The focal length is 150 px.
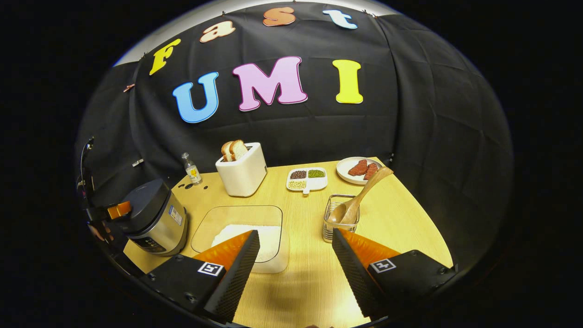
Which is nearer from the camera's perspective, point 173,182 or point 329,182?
point 329,182

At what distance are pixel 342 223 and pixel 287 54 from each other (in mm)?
828

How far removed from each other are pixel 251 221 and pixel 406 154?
0.93 m

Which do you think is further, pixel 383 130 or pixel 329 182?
pixel 383 130

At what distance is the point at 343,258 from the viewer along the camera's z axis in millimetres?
94

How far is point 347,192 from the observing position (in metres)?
0.46

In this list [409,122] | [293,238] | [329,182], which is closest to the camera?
[293,238]

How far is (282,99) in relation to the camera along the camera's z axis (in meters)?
0.67

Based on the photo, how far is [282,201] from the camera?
47.7cm

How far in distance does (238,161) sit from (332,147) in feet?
1.69

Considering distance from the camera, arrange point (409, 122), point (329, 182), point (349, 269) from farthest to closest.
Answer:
point (409, 122)
point (329, 182)
point (349, 269)

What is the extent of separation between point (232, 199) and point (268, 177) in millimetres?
194

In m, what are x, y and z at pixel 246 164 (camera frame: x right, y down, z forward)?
(-0.156, 0.003, 0.503)

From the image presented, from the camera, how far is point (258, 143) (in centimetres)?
63.2

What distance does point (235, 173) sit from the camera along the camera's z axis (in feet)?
1.57

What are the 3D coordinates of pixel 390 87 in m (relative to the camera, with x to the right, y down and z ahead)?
(0.598, -0.534, 0.629)

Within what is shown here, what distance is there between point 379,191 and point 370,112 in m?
0.54

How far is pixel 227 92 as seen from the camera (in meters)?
0.63

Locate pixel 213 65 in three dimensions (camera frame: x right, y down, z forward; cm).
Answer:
(-42.2, -60.7, 54.2)

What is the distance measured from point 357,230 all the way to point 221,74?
936 mm

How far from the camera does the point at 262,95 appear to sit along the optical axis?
0.65 meters

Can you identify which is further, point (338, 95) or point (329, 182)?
point (338, 95)

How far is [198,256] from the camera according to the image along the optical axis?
73mm
